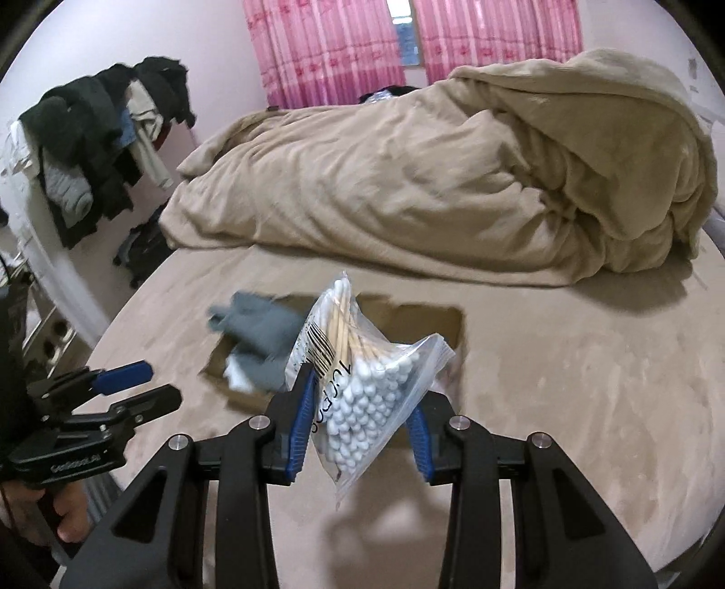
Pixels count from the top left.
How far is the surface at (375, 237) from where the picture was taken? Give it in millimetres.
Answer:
401 mm
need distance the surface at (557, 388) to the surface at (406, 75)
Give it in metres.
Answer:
2.658 m
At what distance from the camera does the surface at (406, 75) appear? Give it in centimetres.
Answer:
188.7 cm
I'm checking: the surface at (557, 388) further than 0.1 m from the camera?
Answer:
Yes
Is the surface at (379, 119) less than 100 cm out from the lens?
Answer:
Yes
